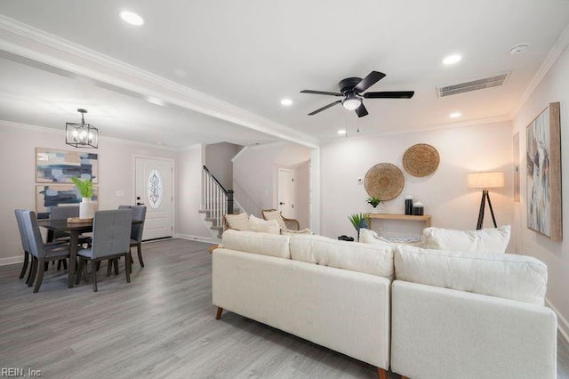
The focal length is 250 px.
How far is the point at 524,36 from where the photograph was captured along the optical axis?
222 centimetres

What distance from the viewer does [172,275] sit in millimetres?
4008

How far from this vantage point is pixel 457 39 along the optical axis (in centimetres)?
226

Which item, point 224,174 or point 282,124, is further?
point 224,174

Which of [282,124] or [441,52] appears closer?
[441,52]

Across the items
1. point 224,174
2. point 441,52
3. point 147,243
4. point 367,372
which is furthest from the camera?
point 224,174

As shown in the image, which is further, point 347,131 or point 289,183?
point 289,183

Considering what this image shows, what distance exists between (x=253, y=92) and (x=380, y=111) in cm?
211

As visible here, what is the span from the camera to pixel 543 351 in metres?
1.28

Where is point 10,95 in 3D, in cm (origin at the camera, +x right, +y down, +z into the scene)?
(-378, -129, 349)

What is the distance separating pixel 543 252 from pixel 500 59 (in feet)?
7.06

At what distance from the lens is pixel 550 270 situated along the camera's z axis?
263 cm

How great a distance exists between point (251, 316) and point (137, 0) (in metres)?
2.66

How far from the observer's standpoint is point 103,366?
190 centimetres

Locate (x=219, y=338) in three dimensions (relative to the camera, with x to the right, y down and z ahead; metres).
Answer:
(-0.58, 1.33, 2.27)

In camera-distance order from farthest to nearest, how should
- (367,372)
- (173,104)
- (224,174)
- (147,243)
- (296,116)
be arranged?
(224,174)
(147,243)
(296,116)
(173,104)
(367,372)

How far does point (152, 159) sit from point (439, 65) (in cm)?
673

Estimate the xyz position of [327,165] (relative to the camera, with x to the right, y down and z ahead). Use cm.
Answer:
(106, -60, 621)

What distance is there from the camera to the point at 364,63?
2.67 meters

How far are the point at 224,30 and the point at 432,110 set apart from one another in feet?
11.6

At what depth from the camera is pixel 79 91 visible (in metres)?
3.30

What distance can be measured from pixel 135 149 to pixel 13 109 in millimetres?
2526

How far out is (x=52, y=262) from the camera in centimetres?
474
